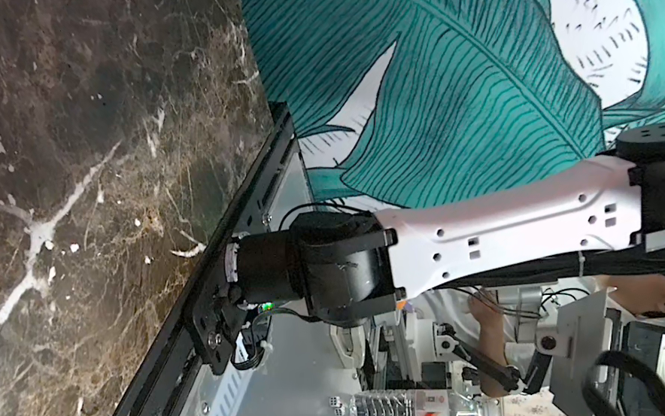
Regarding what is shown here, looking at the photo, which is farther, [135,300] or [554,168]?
[554,168]

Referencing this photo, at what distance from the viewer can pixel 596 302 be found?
0.762 m

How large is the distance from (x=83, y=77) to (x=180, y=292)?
0.538ft

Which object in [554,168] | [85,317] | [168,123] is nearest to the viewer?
[85,317]

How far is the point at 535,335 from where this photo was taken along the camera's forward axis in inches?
36.09

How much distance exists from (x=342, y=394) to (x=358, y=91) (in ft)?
1.438

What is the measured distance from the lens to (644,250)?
0.439m

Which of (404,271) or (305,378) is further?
(305,378)

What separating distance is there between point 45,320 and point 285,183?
0.428 meters

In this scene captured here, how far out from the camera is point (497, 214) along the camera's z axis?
41.8 centimetres

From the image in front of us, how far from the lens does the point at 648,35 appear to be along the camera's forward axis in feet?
2.099

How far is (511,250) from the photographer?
423mm

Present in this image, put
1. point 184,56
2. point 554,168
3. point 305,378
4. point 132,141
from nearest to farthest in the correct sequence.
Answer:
point 132,141
point 184,56
point 305,378
point 554,168

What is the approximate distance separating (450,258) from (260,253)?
15.9 cm

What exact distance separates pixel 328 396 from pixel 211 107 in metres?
0.437

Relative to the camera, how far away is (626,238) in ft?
1.414

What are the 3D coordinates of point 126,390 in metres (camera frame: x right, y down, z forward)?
(-0.135, 0.111, 0.303)

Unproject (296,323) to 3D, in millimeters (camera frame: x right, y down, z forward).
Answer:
(-50, 140, 633)

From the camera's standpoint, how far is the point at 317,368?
694 mm

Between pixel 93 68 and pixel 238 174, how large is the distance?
0.722ft

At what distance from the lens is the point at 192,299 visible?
394 mm

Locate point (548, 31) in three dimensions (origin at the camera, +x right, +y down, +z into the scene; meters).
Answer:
(0.239, -0.182, 0.648)

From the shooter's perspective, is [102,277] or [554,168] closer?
[102,277]
